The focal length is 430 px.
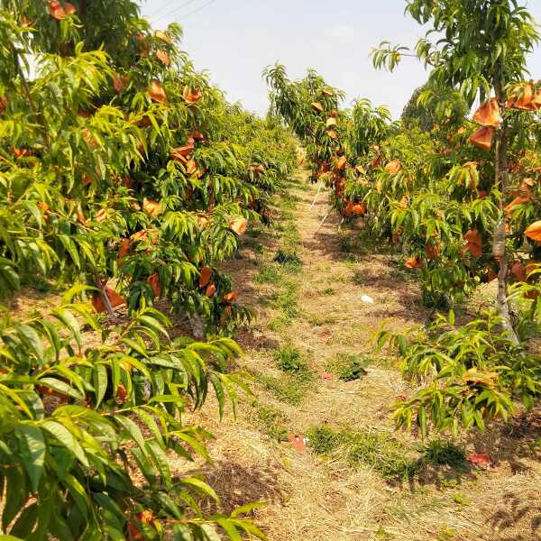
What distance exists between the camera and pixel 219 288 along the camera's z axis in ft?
14.3

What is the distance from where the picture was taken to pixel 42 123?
6.69 feet

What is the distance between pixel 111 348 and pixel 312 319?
4973mm

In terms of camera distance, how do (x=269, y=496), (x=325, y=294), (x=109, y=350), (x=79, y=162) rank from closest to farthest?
(x=109, y=350) → (x=79, y=162) → (x=269, y=496) → (x=325, y=294)

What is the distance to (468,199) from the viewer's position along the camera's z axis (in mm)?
4117

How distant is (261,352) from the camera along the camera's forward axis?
5.14 m

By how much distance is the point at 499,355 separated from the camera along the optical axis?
2.81 m

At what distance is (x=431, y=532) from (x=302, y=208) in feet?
40.0

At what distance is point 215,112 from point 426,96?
211cm

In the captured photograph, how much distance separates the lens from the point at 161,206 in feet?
11.7

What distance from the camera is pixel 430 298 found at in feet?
20.4

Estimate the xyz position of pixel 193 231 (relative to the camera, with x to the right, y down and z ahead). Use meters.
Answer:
(-0.68, -0.35, 3.83)

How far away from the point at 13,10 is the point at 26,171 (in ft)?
8.42

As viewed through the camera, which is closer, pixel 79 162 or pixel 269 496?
pixel 79 162

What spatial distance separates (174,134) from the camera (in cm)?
403

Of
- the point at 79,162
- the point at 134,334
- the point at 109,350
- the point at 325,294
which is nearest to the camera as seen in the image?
the point at 109,350

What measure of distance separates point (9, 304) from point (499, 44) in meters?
5.53

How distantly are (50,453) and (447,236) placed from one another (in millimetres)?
3731

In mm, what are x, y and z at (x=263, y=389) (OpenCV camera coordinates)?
(-69, 1219, 4410)

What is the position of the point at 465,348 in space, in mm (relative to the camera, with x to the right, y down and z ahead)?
(1133, 453, 2510)

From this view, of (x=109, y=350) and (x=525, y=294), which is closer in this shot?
(x=109, y=350)

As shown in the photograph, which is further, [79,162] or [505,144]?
[505,144]

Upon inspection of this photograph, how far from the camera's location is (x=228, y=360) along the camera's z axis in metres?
5.03
